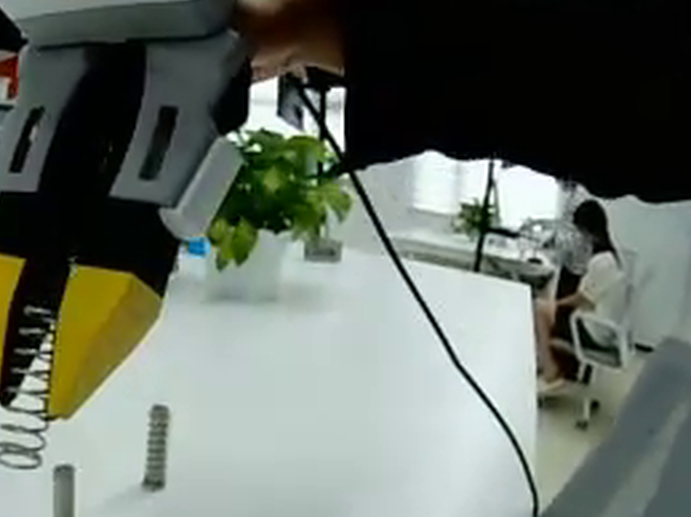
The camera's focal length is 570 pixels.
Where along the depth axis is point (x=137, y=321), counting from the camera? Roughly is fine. Approx. 15 cm
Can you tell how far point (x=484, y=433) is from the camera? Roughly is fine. Approx. 54 cm
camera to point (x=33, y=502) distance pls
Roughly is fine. Approx. 28 cm
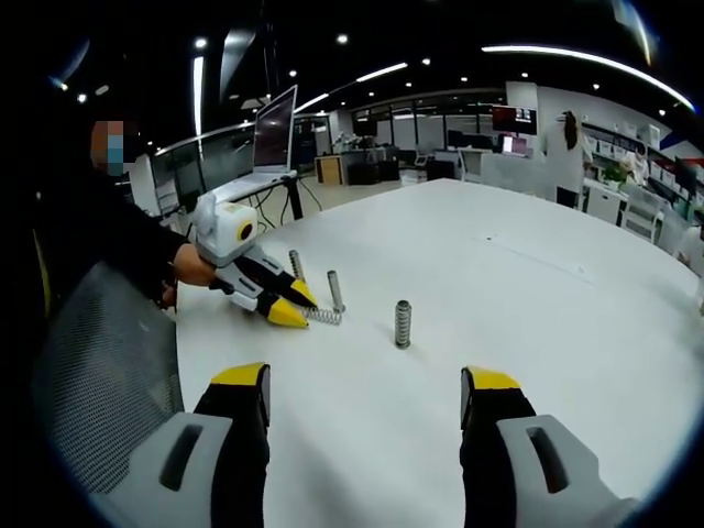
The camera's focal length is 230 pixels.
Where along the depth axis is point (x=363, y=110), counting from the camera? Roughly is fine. Approx. 551 cm
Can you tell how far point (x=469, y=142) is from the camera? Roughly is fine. Approx. 428 cm
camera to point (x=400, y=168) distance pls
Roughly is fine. Approx. 553 cm
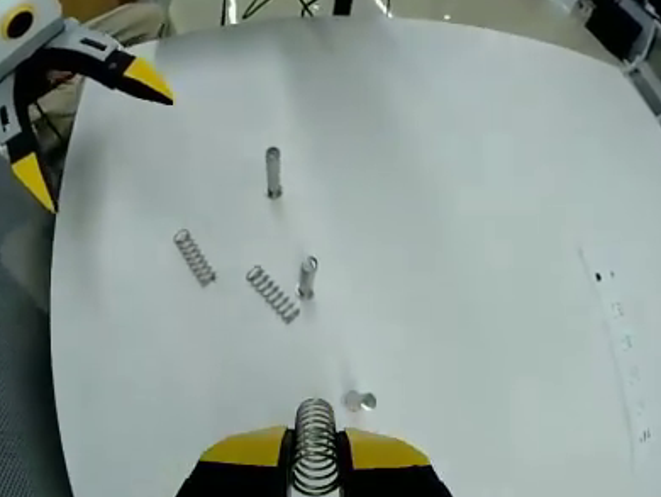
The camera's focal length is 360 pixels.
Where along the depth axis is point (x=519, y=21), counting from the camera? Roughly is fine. Approx. 229 cm
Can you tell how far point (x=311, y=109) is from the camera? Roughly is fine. Approx. 39 cm
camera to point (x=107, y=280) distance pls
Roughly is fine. Approx. 28 cm
